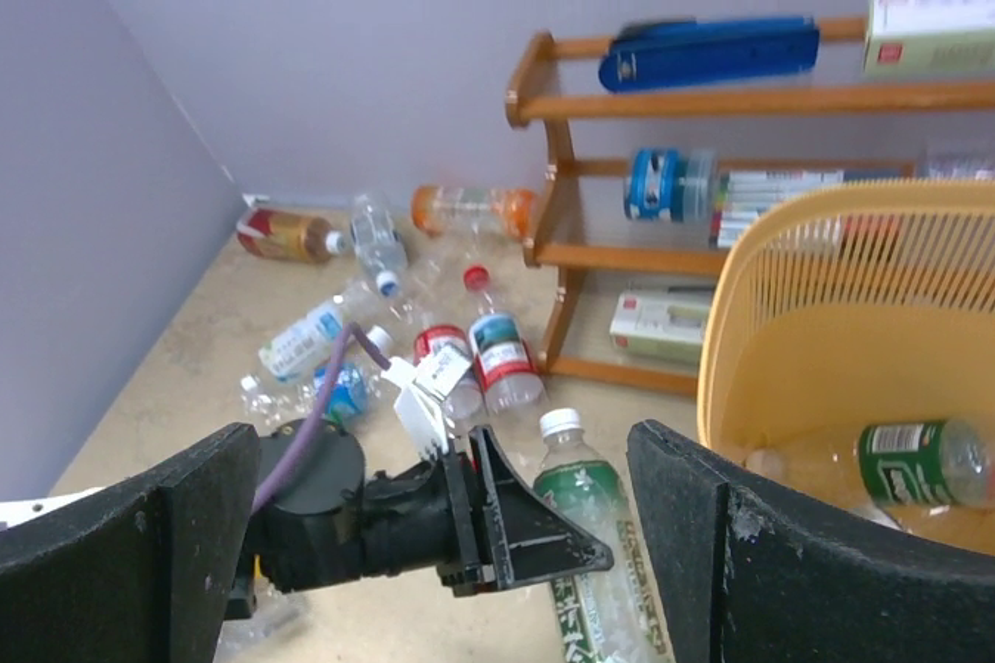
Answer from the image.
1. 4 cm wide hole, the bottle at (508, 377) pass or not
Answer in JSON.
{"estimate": false}
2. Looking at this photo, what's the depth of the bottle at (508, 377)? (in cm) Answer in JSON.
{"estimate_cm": 67.1}
